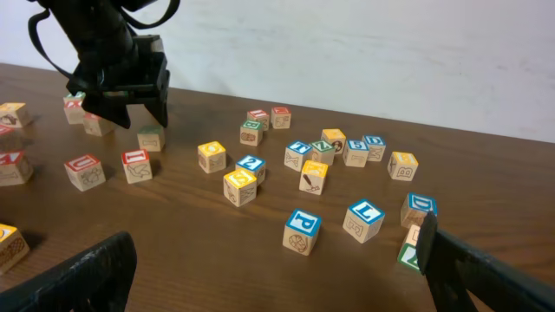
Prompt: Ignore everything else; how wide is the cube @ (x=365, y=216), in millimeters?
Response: 43 millimeters wide.

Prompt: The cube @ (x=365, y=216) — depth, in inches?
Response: Close to 11.9 inches.

